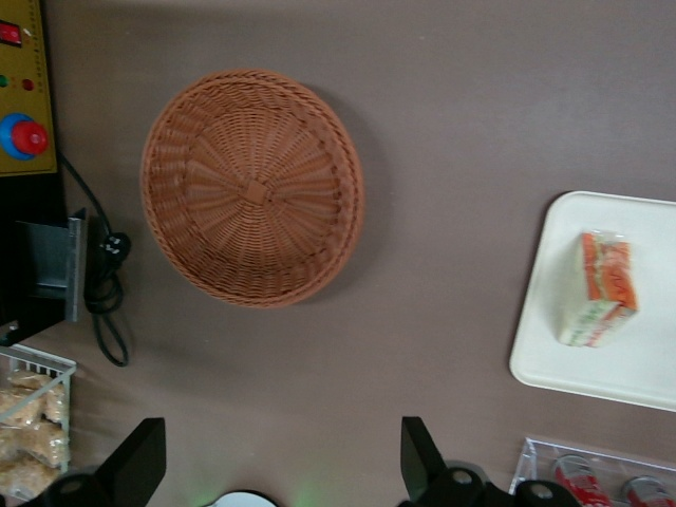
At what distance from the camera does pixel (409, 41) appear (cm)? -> 47.7 centimetres
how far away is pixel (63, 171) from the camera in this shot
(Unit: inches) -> 23.6 inches
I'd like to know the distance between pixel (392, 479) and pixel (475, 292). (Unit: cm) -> 33.6 centimetres
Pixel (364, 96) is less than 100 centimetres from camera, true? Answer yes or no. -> Yes
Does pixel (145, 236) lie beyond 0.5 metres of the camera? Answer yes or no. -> Yes
